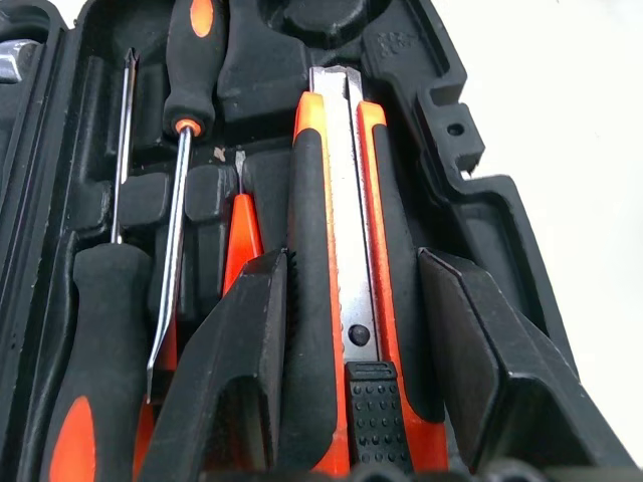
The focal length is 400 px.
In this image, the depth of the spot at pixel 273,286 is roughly 7.6 cm.
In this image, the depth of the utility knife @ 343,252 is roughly 9.5 cm.
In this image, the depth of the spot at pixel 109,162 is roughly 14.2 cm.
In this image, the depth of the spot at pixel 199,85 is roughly 14.5 cm.
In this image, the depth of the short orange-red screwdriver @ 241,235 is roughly 11.8 cm.
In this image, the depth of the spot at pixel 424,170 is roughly 11.7 cm.
